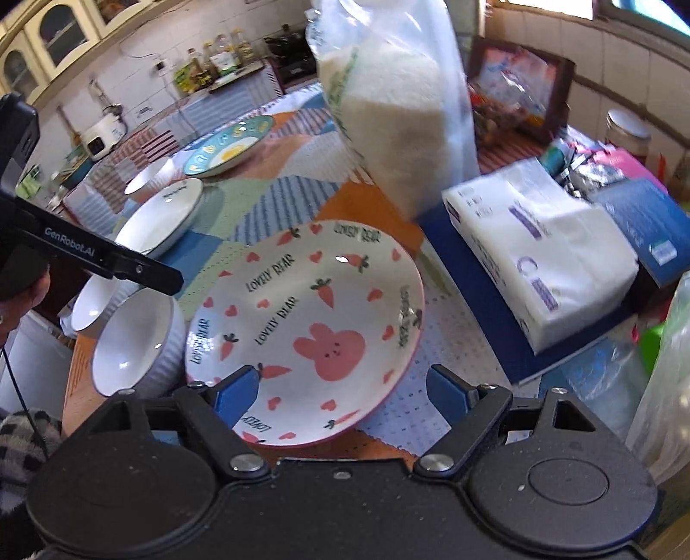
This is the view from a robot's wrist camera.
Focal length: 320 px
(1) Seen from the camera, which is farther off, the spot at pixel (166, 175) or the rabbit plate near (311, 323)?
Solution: The spot at pixel (166, 175).
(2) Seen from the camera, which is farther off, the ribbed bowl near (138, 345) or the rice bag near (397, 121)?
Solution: The ribbed bowl.
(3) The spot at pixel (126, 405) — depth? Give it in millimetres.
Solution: 72 millimetres.
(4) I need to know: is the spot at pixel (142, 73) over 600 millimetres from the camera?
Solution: Yes.
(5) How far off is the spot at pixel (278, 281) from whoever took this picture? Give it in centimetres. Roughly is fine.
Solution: 29 centimetres.
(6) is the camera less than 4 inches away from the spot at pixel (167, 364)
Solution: No.
